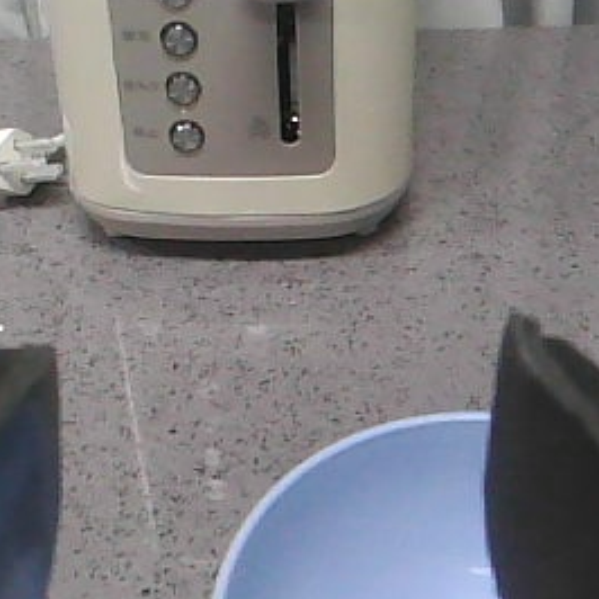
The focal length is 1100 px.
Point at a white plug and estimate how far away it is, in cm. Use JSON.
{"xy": [7, 161], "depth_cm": 49.9}
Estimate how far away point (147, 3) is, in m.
0.405
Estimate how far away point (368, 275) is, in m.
0.454
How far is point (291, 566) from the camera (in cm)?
28.0
